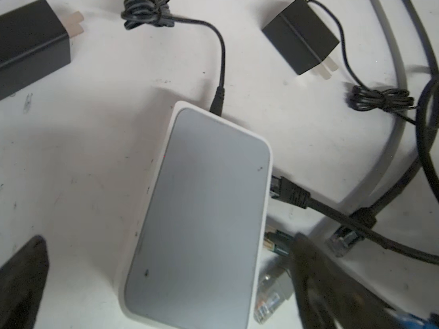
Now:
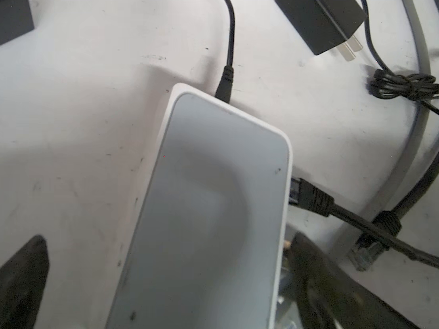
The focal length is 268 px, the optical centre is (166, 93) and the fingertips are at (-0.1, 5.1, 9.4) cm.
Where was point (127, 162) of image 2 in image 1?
[141, 163]
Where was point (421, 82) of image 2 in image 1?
[396, 96]
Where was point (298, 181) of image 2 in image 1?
[278, 178]
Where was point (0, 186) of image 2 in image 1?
[47, 179]
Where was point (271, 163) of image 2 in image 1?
[254, 163]
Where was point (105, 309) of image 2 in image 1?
[126, 267]
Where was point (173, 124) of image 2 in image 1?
[175, 133]
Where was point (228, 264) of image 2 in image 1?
[219, 240]
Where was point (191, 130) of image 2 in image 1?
[189, 137]
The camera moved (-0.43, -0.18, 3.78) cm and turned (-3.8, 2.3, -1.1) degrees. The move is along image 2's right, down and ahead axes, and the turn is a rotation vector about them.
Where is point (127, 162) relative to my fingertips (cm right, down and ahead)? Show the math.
Match in image 1: (141, 163)
Lens distortion: small
Corrected for the turn = (141, 163) rotated by (3.8, -2.3, 1.1) degrees = (129, 144)
Parallax in y = 144 − 162 = -18 px
Pixels from centre = 144 − 93 = 51 px
Depth = (focal length × move down − pixels from centre × move ahead) ÷ parallax = (268 × (-0.18) − 51 × 3.78) ÷ (-18) = (-48.24 − 192.78) ÷ (-18) = -241.02 ÷ (-18) = 13.4 cm
Right of the camera ≈ -1.9 cm
Down from the camera ≈ 3.2 cm
Offset = (right, down, depth) − fingertips = (-1.9, 3.2, 13.4) − (-0.1, 5.1, 9.4) = (-1.8, -1.9, 4.0) cm
Would closing now pinch that exact spot? no
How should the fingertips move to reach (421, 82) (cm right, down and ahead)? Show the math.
Match in image 1: (396, 96)
Lens distortion: small
Corrected for the turn = (396, 96) rotated by (3.8, -2.3, 1.1) degrees = (378, 83)
Parallax in x = 378 − 421 = -43 px
Pixels from centre = 378 − 166 = 212 px
Depth = (focal length × move right − pixels from centre × move ahead) ÷ parallax = (268 × (-0.43) − 212 × 3.78) ÷ (-43) = (-115.24 − 801.36) ÷ (-43) = -916.6 ÷ (-43) = 21.3 cm
Right of the camera ≈ 20.4 cm
Down from the camera ≈ -0.8 cm
Offset = (right, down, depth) − fingertips = (20.4, -0.8, 21.3) − (-0.1, 5.1, 9.4) = (20.5, -5.9, 11.9) cm
Would closing now pinch that exact spot? no
